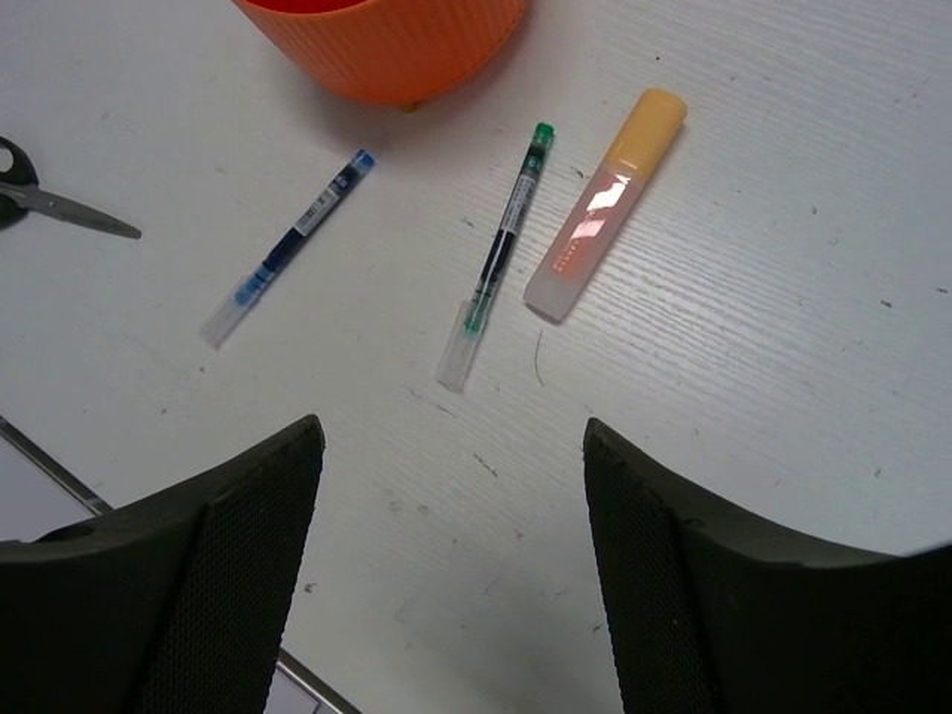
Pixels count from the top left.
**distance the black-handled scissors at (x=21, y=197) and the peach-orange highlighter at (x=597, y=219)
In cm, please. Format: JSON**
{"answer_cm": 38}

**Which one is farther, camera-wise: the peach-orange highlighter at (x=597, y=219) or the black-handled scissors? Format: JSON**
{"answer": "black-handled scissors"}

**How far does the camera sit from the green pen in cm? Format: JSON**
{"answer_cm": 30}

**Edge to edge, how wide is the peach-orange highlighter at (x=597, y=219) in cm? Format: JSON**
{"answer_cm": 2}

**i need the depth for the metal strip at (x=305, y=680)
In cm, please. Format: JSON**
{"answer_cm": 31}

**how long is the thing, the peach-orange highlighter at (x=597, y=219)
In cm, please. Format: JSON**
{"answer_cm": 12}

